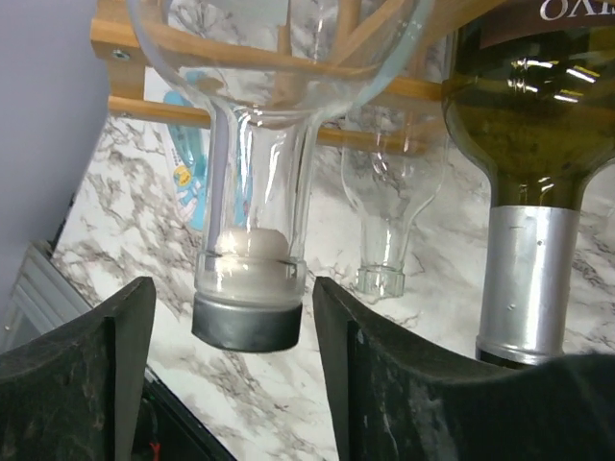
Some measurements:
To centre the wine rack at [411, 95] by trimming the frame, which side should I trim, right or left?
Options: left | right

left

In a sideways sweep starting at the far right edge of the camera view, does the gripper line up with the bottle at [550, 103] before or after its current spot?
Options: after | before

before

